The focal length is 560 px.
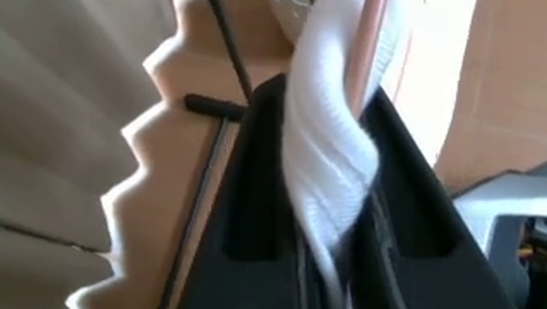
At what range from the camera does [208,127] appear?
145.4 cm

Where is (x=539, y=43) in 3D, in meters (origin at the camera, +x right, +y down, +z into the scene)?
(0.694, -0.290, 1.434)

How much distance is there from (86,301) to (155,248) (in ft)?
0.670

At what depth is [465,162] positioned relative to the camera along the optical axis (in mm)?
1372

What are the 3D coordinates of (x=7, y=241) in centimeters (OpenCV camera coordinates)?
(-45.5, 14.7, 96.3)

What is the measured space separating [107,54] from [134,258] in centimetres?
53.3

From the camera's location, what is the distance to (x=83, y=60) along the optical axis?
39.96 inches

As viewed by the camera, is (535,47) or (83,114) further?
(535,47)

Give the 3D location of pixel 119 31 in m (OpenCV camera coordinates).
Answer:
(-0.311, -0.248, 1.109)

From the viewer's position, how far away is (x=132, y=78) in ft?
4.068

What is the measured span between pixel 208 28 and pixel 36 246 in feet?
2.493

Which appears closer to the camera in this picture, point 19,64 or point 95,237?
point 19,64

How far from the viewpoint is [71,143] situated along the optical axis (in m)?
1.074

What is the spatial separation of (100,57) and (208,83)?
1.480 feet

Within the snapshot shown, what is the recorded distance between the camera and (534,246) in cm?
114.5

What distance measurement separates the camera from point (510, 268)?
1.101 meters

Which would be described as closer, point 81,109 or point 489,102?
point 81,109

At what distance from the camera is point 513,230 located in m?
1.109

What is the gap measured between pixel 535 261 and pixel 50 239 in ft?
3.185

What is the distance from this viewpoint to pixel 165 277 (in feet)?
4.439

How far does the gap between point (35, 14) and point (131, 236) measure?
0.695 metres
